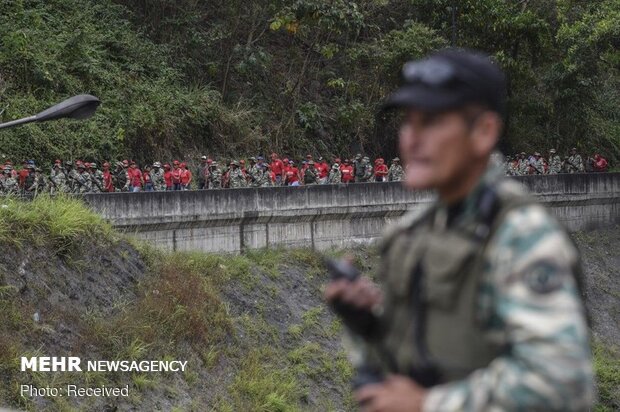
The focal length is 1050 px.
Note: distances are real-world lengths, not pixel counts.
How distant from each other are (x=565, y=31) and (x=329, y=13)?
7.70 metres

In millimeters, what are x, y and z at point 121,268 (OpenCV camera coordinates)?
(-3645, 1209, 20219)

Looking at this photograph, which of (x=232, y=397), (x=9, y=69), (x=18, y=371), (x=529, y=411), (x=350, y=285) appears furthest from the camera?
(x=9, y=69)

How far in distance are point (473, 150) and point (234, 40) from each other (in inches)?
1318

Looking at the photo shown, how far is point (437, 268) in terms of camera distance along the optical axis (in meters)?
2.58

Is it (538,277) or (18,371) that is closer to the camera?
(538,277)

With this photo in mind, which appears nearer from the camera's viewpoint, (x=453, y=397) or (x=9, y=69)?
(x=453, y=397)

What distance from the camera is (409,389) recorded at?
2.55 m

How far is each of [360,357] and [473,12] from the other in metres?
35.1

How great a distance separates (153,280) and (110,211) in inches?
91.2

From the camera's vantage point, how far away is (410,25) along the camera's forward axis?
3703cm

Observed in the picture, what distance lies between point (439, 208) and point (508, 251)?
1.17 feet

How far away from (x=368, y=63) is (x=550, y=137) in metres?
9.04

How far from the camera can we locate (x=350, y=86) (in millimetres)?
36750

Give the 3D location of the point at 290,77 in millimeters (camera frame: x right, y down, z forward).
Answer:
(-687, -4528, 36844)

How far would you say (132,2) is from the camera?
116 ft

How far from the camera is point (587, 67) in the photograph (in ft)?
120

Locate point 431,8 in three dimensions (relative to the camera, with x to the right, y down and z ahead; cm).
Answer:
(447, -726, 3844)

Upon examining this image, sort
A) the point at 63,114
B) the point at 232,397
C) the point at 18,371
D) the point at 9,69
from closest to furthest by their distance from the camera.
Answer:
the point at 63,114 → the point at 18,371 → the point at 232,397 → the point at 9,69

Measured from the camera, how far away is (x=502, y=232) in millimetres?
2477

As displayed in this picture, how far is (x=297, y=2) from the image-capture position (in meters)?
33.0

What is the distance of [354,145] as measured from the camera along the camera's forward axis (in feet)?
122

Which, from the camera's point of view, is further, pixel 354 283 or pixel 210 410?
pixel 210 410
